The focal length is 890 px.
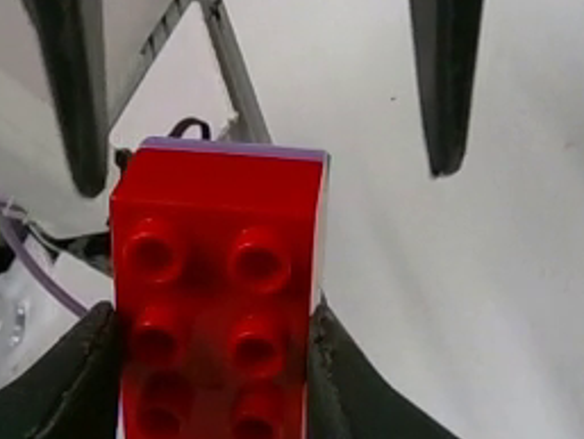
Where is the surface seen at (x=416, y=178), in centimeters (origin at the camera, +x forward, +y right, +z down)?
(57.5, 8.0, -2.6)

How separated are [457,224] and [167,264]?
1.359 ft

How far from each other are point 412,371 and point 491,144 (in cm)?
14.3

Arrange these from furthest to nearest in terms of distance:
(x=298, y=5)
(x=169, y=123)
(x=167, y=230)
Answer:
1. (x=169, y=123)
2. (x=298, y=5)
3. (x=167, y=230)

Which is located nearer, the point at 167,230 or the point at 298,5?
the point at 167,230

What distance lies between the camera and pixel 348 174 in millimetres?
636

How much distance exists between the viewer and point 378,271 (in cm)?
58.5

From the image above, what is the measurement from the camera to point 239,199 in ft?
0.446

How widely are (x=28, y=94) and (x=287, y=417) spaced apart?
43.9 cm

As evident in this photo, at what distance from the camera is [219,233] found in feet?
0.443

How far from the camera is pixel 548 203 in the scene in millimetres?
484

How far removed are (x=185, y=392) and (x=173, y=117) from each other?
0.751 metres

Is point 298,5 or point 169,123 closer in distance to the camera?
point 298,5

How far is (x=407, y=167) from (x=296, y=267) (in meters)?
0.458

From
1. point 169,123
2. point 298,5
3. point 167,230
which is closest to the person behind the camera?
point 167,230

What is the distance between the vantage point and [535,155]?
50.0 centimetres

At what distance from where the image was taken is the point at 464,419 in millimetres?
496

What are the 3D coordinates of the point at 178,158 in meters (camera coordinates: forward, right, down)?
(0.146, -0.019, -0.010)

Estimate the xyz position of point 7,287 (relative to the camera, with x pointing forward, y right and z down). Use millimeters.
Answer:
(1148, -371, 89)

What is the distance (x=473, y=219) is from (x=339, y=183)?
5.48 inches

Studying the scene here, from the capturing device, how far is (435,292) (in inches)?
21.16

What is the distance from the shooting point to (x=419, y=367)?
53.3 centimetres
